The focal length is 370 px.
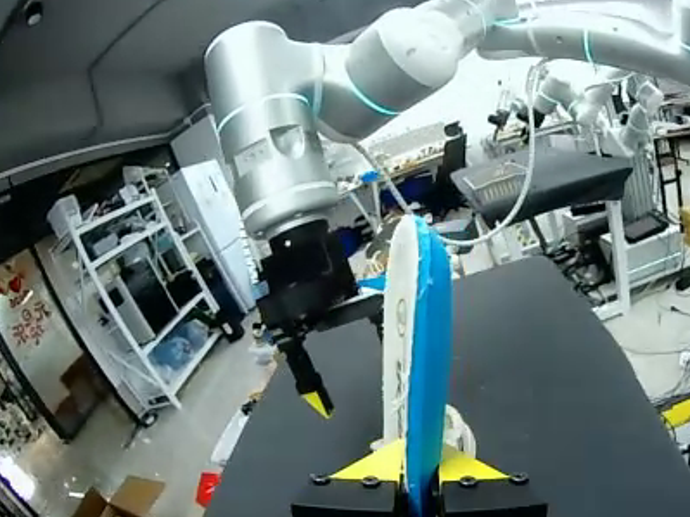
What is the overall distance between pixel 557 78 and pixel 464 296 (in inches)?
42.34

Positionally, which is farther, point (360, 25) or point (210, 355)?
point (360, 25)

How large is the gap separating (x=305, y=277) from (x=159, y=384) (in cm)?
307.4

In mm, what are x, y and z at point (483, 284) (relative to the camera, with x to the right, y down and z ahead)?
(303, 54, 763)

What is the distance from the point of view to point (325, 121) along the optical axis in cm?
37.2

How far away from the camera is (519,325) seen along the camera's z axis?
22.24 inches

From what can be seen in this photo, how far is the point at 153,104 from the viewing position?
3912mm

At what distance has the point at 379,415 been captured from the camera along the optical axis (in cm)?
52.4

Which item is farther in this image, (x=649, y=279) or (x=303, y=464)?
(x=649, y=279)

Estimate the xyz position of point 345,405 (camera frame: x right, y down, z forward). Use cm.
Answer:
(-0.6, 24.9, 59.2)

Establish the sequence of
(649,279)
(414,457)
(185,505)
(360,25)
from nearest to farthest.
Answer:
1. (414,457)
2. (649,279)
3. (185,505)
4. (360,25)

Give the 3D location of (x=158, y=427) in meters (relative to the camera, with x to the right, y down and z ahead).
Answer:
(-1.704, 1.357, 2.642)

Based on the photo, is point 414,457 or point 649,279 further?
point 649,279

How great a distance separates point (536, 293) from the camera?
0.63 metres

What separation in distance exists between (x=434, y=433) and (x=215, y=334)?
151.93 inches

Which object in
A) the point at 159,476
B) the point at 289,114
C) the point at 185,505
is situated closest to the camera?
the point at 289,114

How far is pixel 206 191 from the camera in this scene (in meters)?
4.20

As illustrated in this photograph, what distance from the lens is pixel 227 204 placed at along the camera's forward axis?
4528 millimetres

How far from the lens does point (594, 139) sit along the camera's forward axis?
5.547 ft

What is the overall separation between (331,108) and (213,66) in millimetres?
138

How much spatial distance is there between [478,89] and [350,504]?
4836 mm

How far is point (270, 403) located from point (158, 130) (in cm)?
462.0

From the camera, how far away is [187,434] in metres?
2.32
